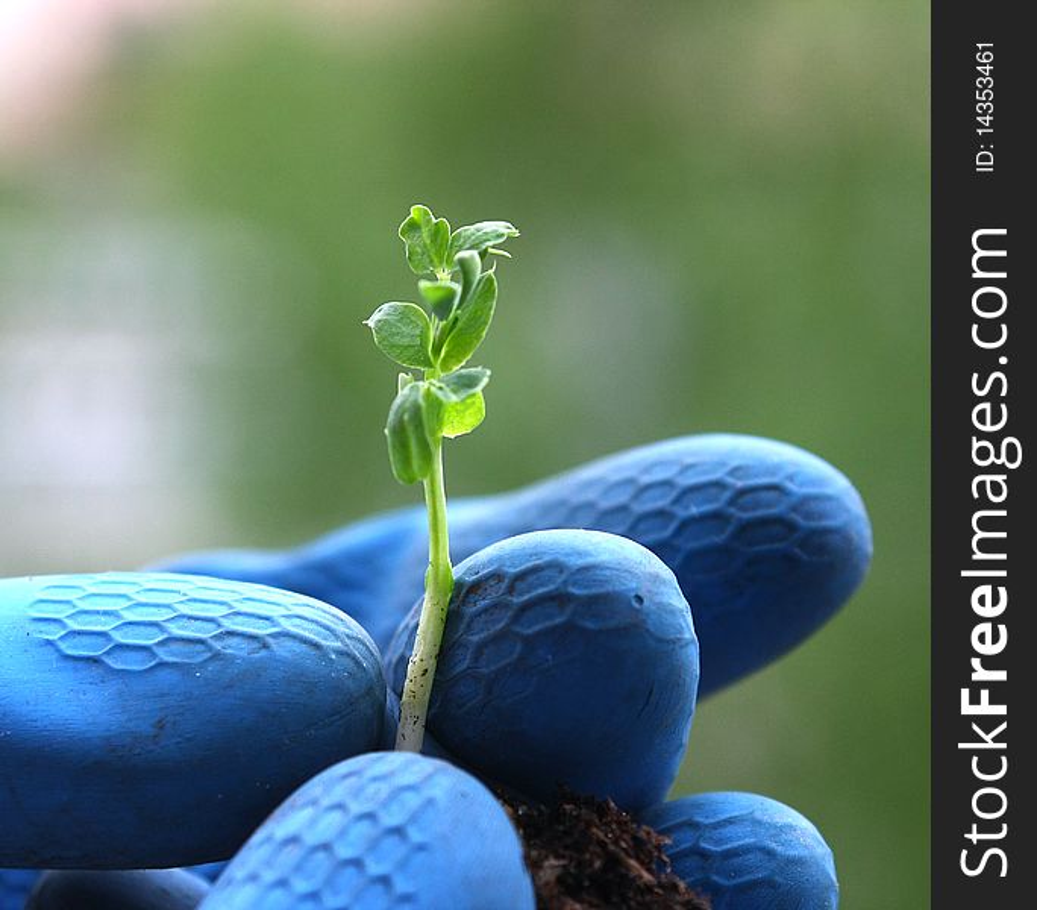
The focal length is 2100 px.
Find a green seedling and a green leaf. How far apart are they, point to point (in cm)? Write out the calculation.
Green seedling: pixel (437, 405), depth ~ 19.0 cm
Green leaf: pixel (410, 434), depth ~ 18.8 cm
Difference in the image plane ~ 0.4 cm
Depth difference = 19.0 - 18.8 = 0.2 cm
Distance = sqrt(difference in the image plane**2 + depth difference**2) = sqrt(0.4**2 + 0.2**2) = 0.4 cm
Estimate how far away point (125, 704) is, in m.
0.190
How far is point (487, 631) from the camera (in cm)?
19.4
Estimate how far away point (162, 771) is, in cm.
18.9
